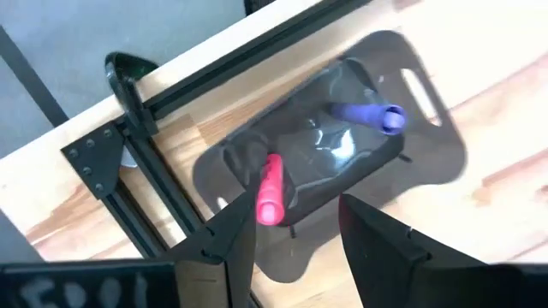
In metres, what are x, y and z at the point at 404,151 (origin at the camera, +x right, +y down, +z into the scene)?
(0.139, -0.006, 0.300)

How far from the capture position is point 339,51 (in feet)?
0.91

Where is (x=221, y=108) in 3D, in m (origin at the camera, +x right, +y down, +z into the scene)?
(-0.057, -0.050, 0.286)

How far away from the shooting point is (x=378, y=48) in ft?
0.75

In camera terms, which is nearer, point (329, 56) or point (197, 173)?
point (197, 173)

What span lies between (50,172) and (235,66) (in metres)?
0.23

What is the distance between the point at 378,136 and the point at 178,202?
223 mm

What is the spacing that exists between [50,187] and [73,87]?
1.02 m

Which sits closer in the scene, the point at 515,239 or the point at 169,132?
the point at 169,132

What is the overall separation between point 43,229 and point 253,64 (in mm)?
298

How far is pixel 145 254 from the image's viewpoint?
0.983 feet

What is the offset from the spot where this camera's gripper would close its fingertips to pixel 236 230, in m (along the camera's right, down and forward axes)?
(-0.021, 0.000, -0.036)

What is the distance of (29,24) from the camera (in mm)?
1028

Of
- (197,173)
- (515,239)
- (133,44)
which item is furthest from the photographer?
(133,44)

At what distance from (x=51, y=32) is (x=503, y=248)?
57.05 inches

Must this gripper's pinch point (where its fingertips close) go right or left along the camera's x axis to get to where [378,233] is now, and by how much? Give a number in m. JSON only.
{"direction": "right", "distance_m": 0.017}

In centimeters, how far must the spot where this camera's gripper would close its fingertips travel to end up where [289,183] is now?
19.8

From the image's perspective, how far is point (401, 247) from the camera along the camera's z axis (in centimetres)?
6.5

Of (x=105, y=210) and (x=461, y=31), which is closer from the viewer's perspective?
(x=461, y=31)

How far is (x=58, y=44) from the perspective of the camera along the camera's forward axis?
1048 millimetres

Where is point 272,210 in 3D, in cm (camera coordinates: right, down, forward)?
(-0.2, 3.5, 18.3)

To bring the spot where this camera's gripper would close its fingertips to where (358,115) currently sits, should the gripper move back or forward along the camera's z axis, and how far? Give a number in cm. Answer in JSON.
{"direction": "forward", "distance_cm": 9.9}

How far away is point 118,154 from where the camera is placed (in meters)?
0.27

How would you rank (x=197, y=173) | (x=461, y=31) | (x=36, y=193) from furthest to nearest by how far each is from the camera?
(x=36, y=193) > (x=461, y=31) > (x=197, y=173)

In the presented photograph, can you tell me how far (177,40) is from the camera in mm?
1054

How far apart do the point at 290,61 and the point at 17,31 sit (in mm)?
1299

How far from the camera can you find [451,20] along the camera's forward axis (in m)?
0.27
